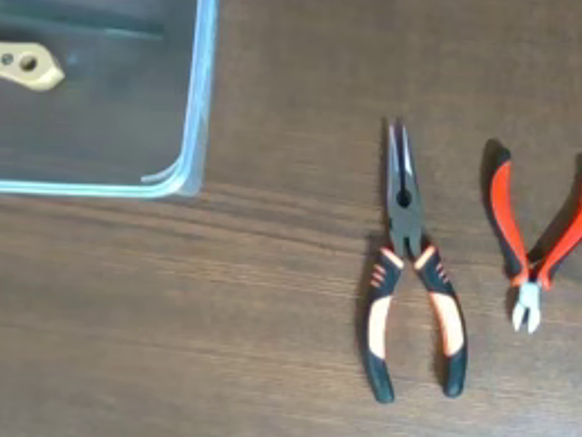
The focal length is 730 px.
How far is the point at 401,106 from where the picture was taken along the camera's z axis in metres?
0.454

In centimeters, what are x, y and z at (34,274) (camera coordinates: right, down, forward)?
(-15.5, 3.4, 45.5)

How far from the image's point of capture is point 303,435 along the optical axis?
1.439 ft

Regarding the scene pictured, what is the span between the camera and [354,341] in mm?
442

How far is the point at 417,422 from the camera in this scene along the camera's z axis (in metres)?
0.436

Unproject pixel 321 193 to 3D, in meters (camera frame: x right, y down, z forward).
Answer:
(0.020, -0.015, 0.451)

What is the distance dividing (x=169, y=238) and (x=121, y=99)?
92 mm

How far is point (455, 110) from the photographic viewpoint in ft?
1.485

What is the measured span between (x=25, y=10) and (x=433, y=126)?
0.861ft

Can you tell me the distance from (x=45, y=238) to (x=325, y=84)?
197mm

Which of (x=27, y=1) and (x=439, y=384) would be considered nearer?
(x=439, y=384)

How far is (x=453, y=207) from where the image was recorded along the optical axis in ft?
1.467

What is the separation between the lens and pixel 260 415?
441 millimetres

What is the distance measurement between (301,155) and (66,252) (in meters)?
0.155

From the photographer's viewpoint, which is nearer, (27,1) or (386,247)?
(386,247)

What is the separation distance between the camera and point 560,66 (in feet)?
1.485

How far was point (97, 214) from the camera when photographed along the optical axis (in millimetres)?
456

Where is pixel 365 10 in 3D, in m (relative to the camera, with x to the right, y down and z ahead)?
(0.049, -0.132, 0.461)

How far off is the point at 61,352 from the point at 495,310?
26.6cm

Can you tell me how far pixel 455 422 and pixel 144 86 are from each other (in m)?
0.282
